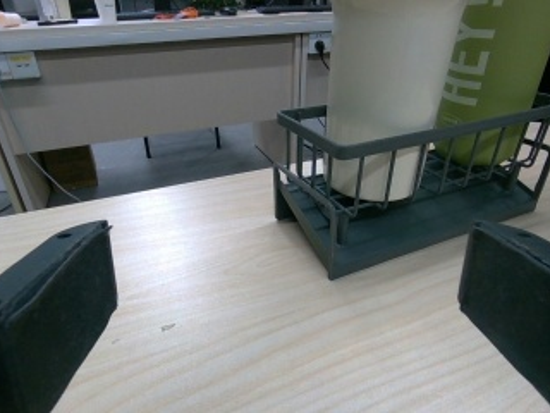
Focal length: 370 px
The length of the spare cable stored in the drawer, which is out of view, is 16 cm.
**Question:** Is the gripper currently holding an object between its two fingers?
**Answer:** No, there is nothing held between the two fingers.

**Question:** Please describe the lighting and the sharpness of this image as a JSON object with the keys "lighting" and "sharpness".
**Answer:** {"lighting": "indoor, moderately bright", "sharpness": "slightly soft"}

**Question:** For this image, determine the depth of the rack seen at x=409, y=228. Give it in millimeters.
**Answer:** Its depth is about 311 millimetres.

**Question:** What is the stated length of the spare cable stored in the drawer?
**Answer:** 16 cm

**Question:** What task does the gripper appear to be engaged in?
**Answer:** Handling drinkware at a rack

